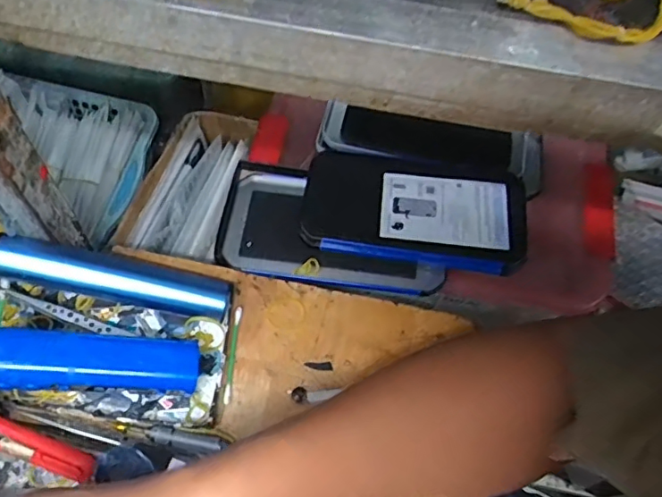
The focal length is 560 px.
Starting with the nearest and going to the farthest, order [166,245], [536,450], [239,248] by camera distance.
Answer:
[536,450] → [239,248] → [166,245]

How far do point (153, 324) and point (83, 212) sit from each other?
0.697ft

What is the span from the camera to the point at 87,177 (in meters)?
0.58

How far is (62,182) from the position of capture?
56.6cm

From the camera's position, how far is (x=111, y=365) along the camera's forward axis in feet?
1.11

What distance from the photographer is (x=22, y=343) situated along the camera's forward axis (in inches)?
12.75

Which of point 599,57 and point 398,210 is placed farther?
point 398,210

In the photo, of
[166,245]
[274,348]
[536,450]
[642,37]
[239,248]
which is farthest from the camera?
[166,245]

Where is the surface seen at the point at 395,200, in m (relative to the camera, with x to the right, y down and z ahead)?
(0.051, -0.038, 0.465)

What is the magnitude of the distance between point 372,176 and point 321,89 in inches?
8.75

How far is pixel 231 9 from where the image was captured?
0.23m

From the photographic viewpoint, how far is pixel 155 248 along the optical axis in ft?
1.74

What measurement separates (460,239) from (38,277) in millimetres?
306

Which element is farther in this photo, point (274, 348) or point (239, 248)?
point (239, 248)

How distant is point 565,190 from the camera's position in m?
0.49

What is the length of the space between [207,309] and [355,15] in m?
0.22

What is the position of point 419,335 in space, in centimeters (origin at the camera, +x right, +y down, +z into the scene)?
(6.4, 6.4, 41.5)

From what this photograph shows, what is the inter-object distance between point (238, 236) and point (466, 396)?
21.7 cm

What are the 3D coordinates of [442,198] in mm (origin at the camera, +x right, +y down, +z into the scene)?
(90, -40, 469)

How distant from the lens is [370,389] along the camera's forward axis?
33.2 centimetres

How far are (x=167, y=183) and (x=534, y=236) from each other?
1.144 feet

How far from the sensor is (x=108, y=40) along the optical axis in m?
0.25
